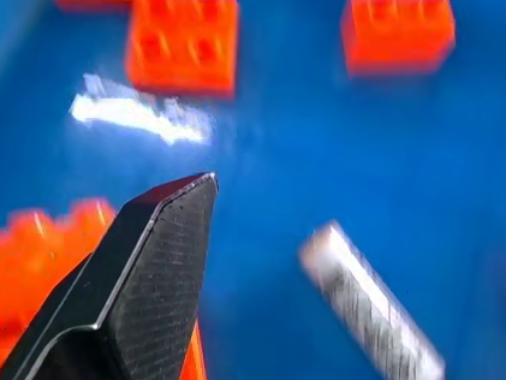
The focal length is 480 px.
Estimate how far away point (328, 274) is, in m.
0.143
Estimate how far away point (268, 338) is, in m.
0.137
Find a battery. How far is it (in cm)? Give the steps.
Location: (373, 313)
Endpoints: (351, 332), (396, 298)
Size in the image = sqrt((396 - 351)^2 + (332 - 298)^2) = 56 px
Actual size ≈ 1.7 cm
Depth = focal length * actual size / size in the image = 480 * 1.7 / 56 = 14.6 cm
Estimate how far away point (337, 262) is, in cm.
14.3
